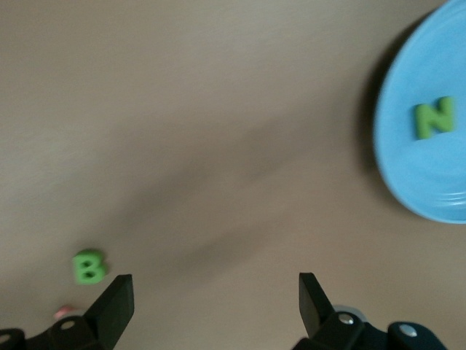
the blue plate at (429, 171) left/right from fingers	Right by 19cm
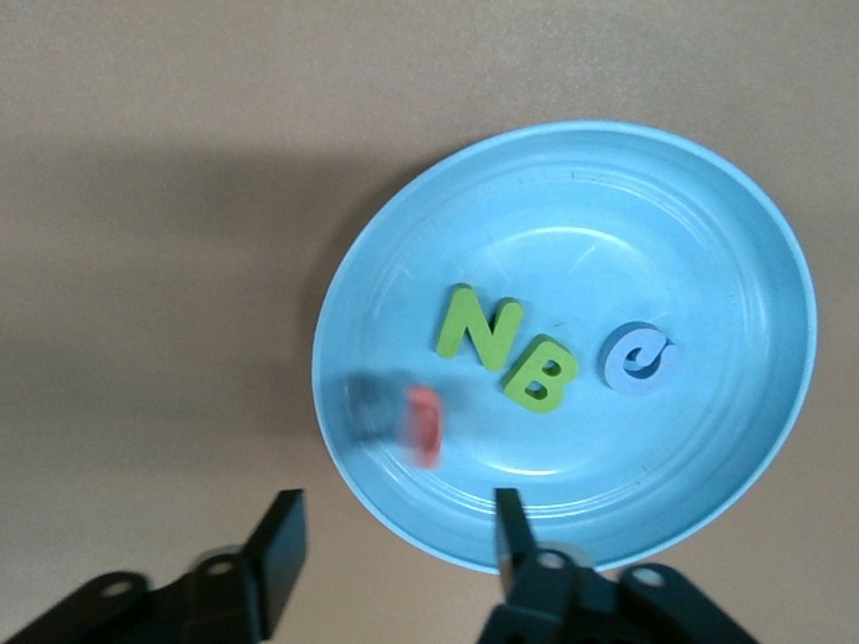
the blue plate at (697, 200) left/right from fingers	Right by 11cm
